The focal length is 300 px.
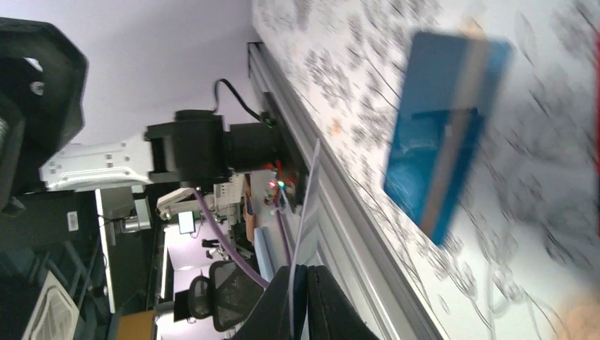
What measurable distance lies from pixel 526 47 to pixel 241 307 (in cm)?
219.2

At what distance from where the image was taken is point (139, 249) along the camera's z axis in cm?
92.9

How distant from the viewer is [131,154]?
338mm

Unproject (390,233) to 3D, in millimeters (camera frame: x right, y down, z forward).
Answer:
(52, 36, 178)

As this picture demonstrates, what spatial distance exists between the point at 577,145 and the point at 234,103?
659 mm

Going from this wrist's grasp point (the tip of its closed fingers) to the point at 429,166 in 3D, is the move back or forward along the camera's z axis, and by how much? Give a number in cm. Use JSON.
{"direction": "forward", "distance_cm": 4.2}

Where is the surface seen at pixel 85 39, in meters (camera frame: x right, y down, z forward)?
(-0.378, -0.233, 0.526)

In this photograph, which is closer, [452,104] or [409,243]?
[452,104]

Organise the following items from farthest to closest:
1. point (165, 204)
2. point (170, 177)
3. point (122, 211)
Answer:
point (165, 204) > point (122, 211) > point (170, 177)

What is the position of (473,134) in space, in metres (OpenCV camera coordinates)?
(0.064, -0.014, 0.112)

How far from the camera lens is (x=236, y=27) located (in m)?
0.59

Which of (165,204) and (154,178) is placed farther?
(165,204)

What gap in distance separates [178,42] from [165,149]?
1.099ft

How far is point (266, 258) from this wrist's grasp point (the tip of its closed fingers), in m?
0.54

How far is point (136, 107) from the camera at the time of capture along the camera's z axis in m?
0.62

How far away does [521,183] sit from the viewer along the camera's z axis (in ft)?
0.32

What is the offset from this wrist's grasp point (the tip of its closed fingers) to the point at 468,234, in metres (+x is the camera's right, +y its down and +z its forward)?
(0.064, -0.009, 0.024)

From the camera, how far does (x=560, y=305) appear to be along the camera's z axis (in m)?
0.09

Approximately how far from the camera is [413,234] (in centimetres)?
15.6

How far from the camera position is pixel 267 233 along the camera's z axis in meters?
0.63

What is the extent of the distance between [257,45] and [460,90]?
497 mm

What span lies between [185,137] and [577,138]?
1.069 feet

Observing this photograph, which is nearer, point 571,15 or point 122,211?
point 571,15

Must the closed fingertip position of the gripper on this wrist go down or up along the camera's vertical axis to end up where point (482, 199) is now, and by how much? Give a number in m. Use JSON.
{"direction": "up", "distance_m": 0.024}

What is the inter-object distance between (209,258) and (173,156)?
13.007 ft

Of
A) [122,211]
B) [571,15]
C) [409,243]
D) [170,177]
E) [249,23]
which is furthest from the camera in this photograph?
[122,211]

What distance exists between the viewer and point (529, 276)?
9.7cm
